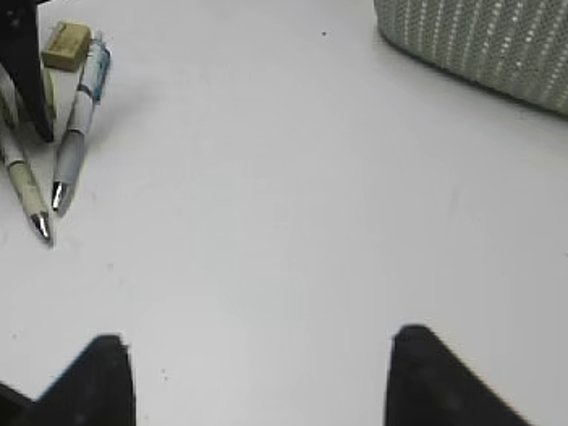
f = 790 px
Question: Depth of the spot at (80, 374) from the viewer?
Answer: Around 10.1 cm.

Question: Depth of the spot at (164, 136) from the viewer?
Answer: Around 46.3 cm.

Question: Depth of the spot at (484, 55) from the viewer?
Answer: Around 48.1 cm.

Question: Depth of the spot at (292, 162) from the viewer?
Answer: Around 45.7 cm.

